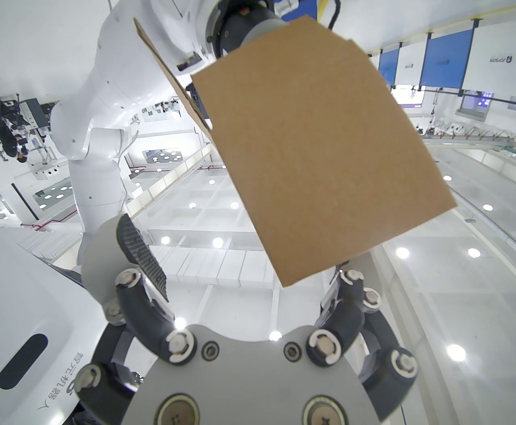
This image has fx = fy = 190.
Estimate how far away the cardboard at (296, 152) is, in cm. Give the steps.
Real span ≈ 7.4 cm
Opposite edges: (234, 183), (396, 103)
Span in pixels = √((396 − 234)² + (183 − 103)²) = 181 px
Distance from the camera = focal length × real span ÷ span in pixels = 190 × 7.4 ÷ 181 = 7.8 cm
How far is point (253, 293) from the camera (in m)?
4.71
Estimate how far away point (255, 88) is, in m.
0.08
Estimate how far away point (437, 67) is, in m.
3.13
